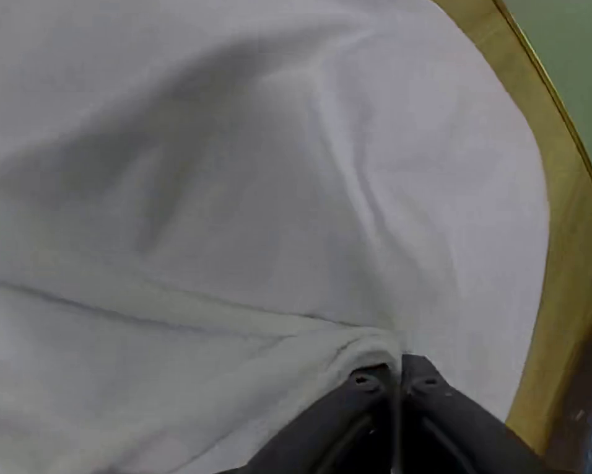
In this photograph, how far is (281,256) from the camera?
4.45 inches

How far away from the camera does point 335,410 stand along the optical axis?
78 millimetres

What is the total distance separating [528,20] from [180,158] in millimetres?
265

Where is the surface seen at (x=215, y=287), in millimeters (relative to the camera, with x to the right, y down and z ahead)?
(-25, 15, 107)

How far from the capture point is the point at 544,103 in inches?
8.53

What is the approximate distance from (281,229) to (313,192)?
0.64 inches

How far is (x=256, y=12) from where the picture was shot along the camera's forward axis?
0.111m

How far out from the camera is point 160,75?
102 millimetres

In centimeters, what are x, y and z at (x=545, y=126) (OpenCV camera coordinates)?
(19.0, -8.6, 21.4)

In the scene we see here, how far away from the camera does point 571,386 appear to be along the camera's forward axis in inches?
7.14

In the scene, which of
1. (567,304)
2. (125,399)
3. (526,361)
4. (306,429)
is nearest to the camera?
(306,429)

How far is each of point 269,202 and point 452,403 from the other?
0.257 ft

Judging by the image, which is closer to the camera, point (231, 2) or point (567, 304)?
point (231, 2)

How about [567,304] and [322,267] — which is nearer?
[322,267]

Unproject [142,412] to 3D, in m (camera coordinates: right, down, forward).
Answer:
(-0.050, 0.053, 0.097)

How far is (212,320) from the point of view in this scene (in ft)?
0.345

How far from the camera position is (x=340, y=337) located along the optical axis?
0.372ft

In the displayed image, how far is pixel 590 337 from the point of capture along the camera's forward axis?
0.205 meters

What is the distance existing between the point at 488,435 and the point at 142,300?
0.314 feet

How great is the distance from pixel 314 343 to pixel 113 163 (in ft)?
0.274

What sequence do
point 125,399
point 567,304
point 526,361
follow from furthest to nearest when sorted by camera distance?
point 567,304
point 526,361
point 125,399

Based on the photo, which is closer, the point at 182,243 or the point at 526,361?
the point at 182,243

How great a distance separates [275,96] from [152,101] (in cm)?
4.1
